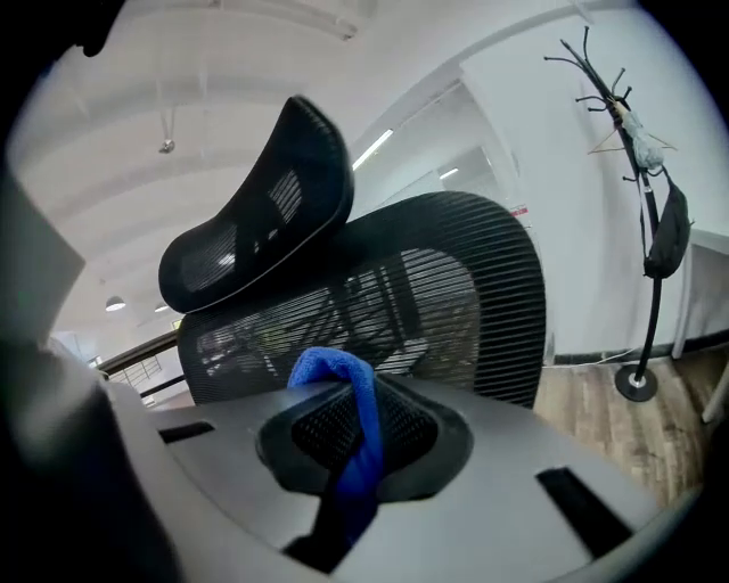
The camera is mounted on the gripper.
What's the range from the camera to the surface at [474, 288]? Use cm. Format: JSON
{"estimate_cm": 10.9}
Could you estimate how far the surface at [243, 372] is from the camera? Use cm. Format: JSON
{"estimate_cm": 18.6}
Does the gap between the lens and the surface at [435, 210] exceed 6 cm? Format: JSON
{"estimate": true}
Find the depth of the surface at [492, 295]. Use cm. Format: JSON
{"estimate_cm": 9.9}
